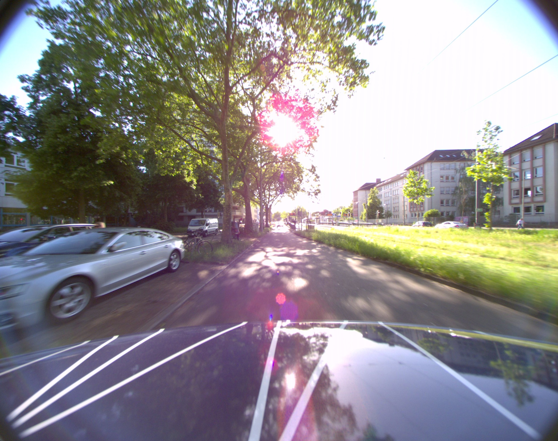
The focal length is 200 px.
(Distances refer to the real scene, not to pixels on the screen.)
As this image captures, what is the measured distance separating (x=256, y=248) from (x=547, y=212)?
5018 cm

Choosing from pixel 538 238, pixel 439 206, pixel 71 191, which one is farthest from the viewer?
pixel 439 206

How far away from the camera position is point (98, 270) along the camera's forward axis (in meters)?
3.46

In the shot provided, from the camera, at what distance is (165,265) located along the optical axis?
17.5 ft

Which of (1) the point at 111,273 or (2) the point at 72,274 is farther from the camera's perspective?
(1) the point at 111,273

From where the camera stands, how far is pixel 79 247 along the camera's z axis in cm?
380

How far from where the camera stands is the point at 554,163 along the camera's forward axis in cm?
3169

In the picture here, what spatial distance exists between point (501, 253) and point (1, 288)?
13167 millimetres

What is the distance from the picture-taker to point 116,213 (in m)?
34.3

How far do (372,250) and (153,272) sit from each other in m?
8.24

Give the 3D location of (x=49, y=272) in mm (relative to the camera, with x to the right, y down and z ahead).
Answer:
(-3518, 760, 2994)

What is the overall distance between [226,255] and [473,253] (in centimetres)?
1028

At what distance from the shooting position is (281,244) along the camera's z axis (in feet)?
45.9

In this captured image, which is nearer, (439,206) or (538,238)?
(538,238)

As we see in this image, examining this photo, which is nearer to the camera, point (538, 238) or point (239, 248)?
point (239, 248)

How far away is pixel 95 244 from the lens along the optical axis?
4.08 metres

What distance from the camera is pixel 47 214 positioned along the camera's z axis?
15.6 m

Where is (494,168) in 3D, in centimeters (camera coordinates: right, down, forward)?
(1497, -377, 1370)

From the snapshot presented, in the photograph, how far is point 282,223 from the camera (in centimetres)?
5466

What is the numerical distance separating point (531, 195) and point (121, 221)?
73896 millimetres

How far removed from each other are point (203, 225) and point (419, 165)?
61355 mm

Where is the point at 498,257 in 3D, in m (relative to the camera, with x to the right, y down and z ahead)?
(7.84, 1.26, 7.04)

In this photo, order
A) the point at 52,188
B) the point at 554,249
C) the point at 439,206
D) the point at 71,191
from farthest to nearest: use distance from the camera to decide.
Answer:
the point at 439,206 > the point at 71,191 > the point at 52,188 > the point at 554,249
